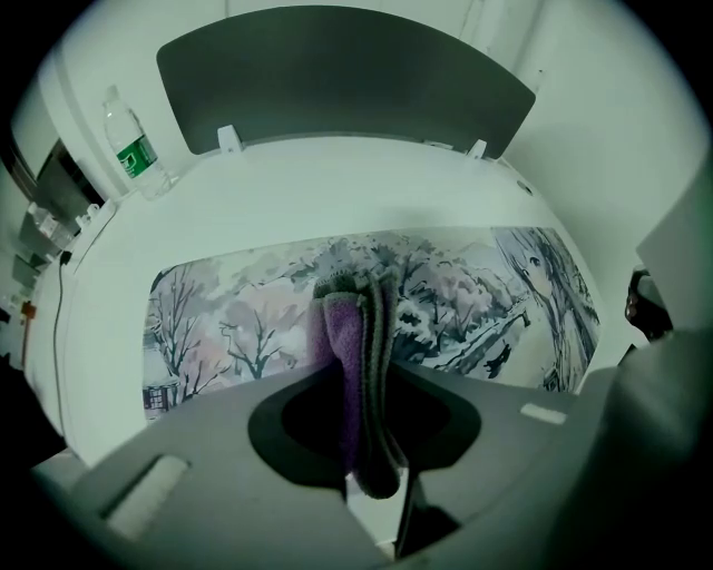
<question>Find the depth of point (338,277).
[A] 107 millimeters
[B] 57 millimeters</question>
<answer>A</answer>
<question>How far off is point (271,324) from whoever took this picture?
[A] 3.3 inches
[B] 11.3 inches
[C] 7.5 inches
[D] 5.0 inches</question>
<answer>D</answer>
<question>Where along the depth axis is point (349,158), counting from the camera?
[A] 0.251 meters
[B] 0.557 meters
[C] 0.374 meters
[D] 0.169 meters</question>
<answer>A</answer>
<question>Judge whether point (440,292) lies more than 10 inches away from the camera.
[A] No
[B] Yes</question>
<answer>A</answer>
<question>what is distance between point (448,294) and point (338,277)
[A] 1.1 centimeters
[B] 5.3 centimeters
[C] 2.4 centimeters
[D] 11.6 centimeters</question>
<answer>D</answer>
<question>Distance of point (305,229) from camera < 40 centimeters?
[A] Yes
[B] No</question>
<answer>A</answer>
